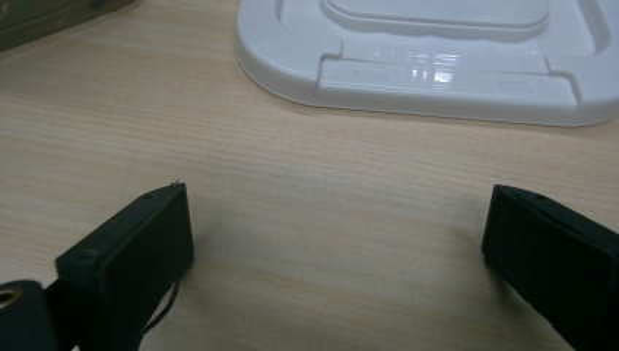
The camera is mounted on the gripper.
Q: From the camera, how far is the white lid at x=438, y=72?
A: 119mm
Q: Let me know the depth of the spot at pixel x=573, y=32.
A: 134mm
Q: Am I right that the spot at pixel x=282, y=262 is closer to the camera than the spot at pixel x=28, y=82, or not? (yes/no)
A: yes
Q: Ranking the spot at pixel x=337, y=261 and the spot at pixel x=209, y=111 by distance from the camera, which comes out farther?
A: the spot at pixel x=209, y=111
